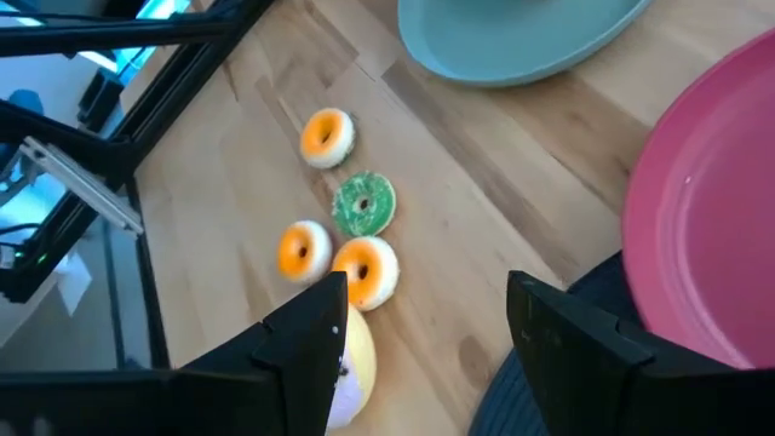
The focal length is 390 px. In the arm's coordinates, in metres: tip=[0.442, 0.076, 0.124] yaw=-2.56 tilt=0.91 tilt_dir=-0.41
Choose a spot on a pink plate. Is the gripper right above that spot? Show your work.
Pink plate: pixel (700, 195)
Where the gripper would land: (553, 324)
Gap right in the picture ≈ 0.075 m
Gap up in the picture ≈ 0.054 m
Picture right, in the arm's axes = (cos(yaw), sin(yaw)) = (cos(-2.56), sin(-2.56)) = (-0.836, -0.549)
Picture up, in the arm's axes = (-sin(yaw), cos(yaw)) = (0.549, -0.836)
Move = gap right × picture right + gap up × picture up = 0.075 × (-0.836, -0.549) + 0.054 × (0.549, -0.836) = (-0.033, -0.086) m
Goal = tip + move = (0.442, 0.076) + (-0.033, -0.086) = (0.409, -0.010) m
Distance to move = √((-0.033)² + (-0.086)²) = 0.092 m
Lined up (within 0.02 m)? 0.092 ≥ 0.02, so no
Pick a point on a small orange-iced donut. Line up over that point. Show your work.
Small orange-iced donut: pixel (329, 128)
Where the gripper would land: (553, 324)
Gap right in the picture ≈ -0.146 m
Gap up in the picture ≈ 0.160 m
Picture right, in the arm's axes = (cos(yaw), sin(yaw)) = (cos(-2.56), sin(-2.56)) = (-0.836, -0.549)
Picture up, in the arm's axes = (-sin(yaw), cos(yaw)) = (0.549, -0.836)
Move = gap right × picture right + gap up × picture up = -0.146 × (-0.836, -0.549) + 0.160 × (0.549, -0.836) = (0.210, -0.054) m
Goal = tip + move = (0.442, 0.076) + (0.210, -0.054) = (0.652, 0.022) m
Distance to move = √(0.210² + (-0.054)²) = 0.217 m
Lined up before the move (within 0.02 m)? 0.217 ≥ 0.02, so no
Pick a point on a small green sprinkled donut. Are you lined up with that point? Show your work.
Small green sprinkled donut: pixel (365, 198)
Where the gripper would land: (553, 324)
Gap right in the picture ≈ -0.112 m
Gap up in the picture ≈ 0.092 m
Picture right, in the arm's axes = (cos(yaw), sin(yaw)) = (cos(-2.56), sin(-2.56)) = (-0.836, -0.549)
Picture up, in the arm's axes = (-sin(yaw), cos(yaw)) = (0.549, -0.836)
Move = gap right × picture right + gap up × picture up = -0.112 × (-0.836, -0.549) + 0.092 × (0.549, -0.836) = (0.144, -0.015) m
Goal = tip + move = (0.442, 0.076) + (0.144, -0.015) = (0.586, 0.061) m
Distance to move = √(0.144² + (-0.015)²) = 0.145 m
Lined up (within 0.02 m)? 0.145 ≥ 0.02, so no
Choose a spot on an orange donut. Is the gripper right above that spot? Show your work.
Orange donut: pixel (365, 259)
Where the gripper would land: (553, 324)
Gap right in the picture ≈ -0.108 m
Gap up in the picture ≈ 0.046 m
Picture right, in the arm's axes = (cos(yaw), sin(yaw)) = (cos(-2.56), sin(-2.56)) = (-0.836, -0.549)
Picture up, in the arm's axes = (-sin(yaw), cos(yaw)) = (0.549, -0.836)
Move = gap right × picture right + gap up × picture up = -0.108 × (-0.836, -0.549) + 0.046 × (0.549, -0.836) = (0.116, 0.021) m
Goal = tip + move = (0.442, 0.076) + (0.116, 0.021) = (0.558, 0.097) m
Distance to move = √(0.116² + 0.021²) = 0.118 m
Lined up (within 0.02 m)? 0.118 ≥ 0.02, so no
